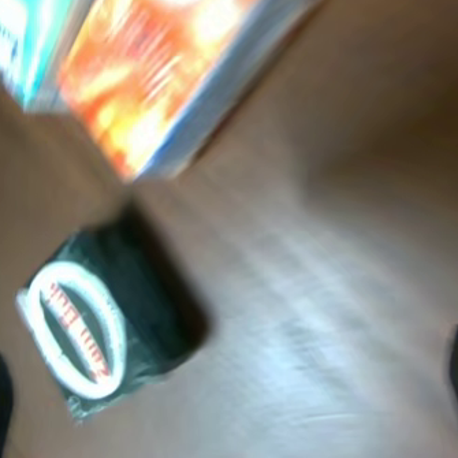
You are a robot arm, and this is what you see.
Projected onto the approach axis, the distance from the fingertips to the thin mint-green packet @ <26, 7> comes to 9 cm.
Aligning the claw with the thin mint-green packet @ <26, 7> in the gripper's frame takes 6 cm to the left and 7 cm up.
